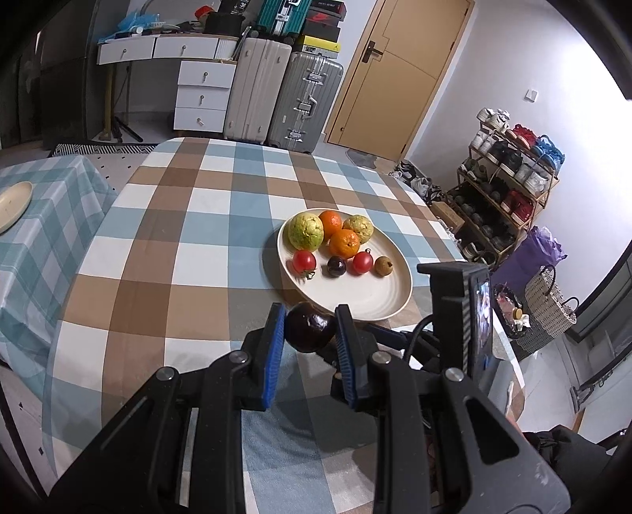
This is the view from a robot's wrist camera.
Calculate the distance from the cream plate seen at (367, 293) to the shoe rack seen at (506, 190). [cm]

178.4 centimeters

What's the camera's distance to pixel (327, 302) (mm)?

322 millimeters

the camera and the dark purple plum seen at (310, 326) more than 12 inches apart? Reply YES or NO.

NO

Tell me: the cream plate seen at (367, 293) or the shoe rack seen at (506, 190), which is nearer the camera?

The cream plate

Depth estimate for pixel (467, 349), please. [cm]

12.0 centimeters

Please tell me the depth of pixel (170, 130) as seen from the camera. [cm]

162.4 centimeters

